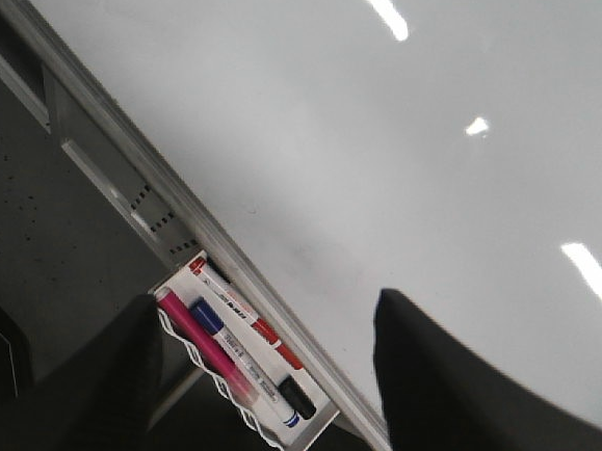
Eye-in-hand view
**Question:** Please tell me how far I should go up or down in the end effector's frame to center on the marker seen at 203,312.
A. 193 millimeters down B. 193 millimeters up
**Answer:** A. 193 millimeters down

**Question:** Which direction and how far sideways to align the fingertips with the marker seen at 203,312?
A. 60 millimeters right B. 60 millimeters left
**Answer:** B. 60 millimeters left

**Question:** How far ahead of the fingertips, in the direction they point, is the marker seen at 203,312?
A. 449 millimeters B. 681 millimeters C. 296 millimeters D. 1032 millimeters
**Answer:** C. 296 millimeters

